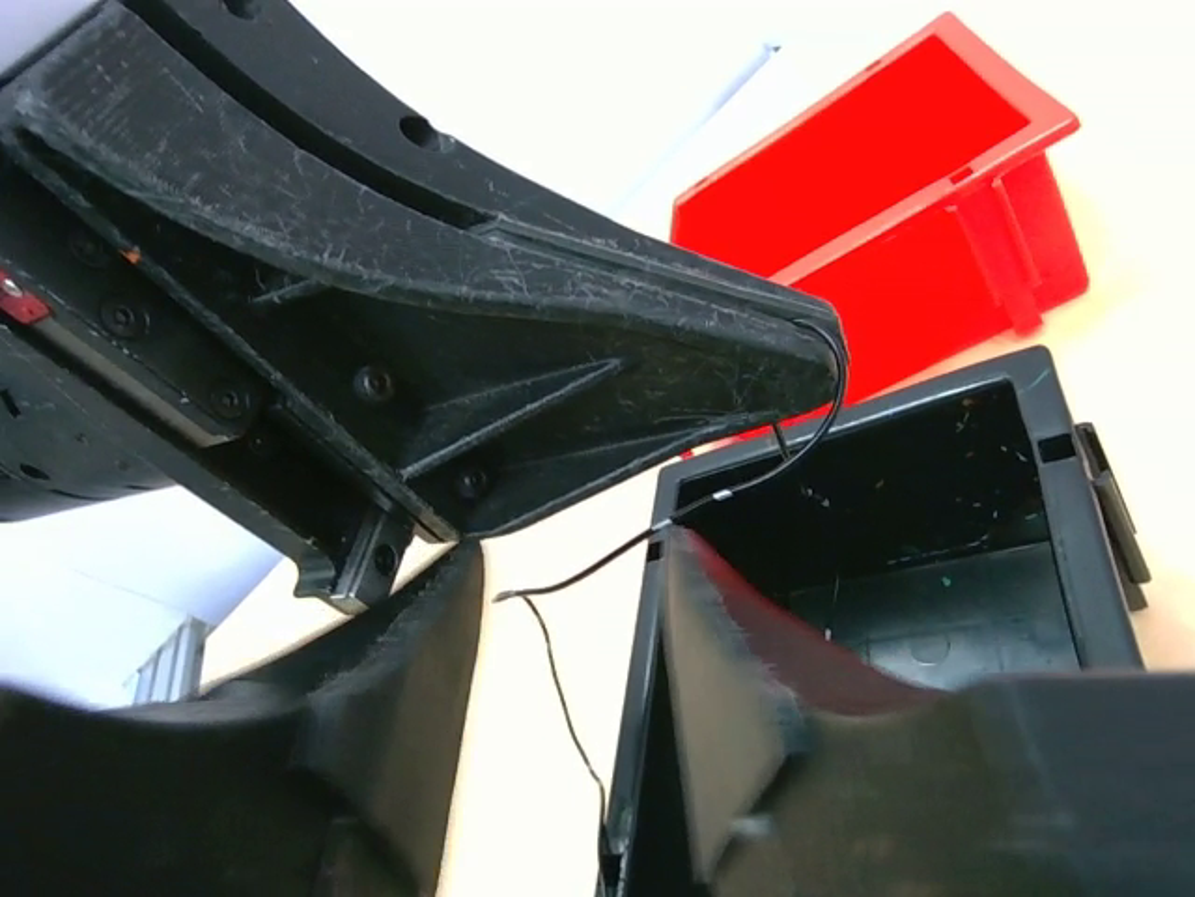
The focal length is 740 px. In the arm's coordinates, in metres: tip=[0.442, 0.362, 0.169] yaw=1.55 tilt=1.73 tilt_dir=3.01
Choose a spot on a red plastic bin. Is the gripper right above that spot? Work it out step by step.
Red plastic bin: pixel (841, 213)
Going straight down, the gripper lands at: (575, 549)
Gap right in the picture ≈ 0.084 m
Gap up in the picture ≈ 0.247 m
Picture right, in the arm's axes = (cos(yaw), sin(yaw)) = (cos(1.55), sin(1.55)) = (0.021, 1.000)
Picture up, in the arm's axes = (-sin(yaw), cos(yaw)) = (-1.000, 0.021)
Move = gap right * picture right + gap up * picture up = 0.084 * (0.021, 1.000) + 0.247 * (-1.000, 0.021) = (-0.245, 0.089) m
Goal = tip + move = (0.442, 0.362) + (-0.245, 0.089) = (0.197, 0.451) m
Length of the move = sqrt((-0.245)^2 + 0.089^2) = 0.261 m
Lined up (within 0.02 m)? 0.261 >= 0.02, so no
